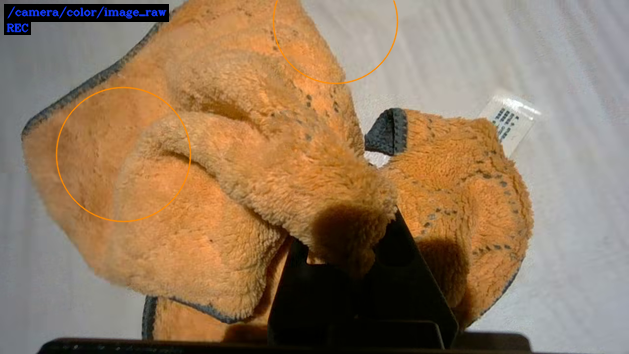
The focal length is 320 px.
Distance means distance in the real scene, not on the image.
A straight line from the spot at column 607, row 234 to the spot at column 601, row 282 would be 0.9 inches long.
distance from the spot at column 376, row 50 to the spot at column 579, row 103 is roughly 3.6 inches
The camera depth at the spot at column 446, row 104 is 5.7 inches.
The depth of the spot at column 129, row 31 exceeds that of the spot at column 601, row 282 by 1.5 inches.
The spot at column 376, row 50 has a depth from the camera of 6.1 inches.
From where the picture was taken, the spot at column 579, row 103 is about 5.3 inches away.
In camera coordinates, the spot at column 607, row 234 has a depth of 5.4 inches.
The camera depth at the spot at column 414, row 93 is 5.8 inches.
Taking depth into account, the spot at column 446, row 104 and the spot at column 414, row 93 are 0.6 inches apart.
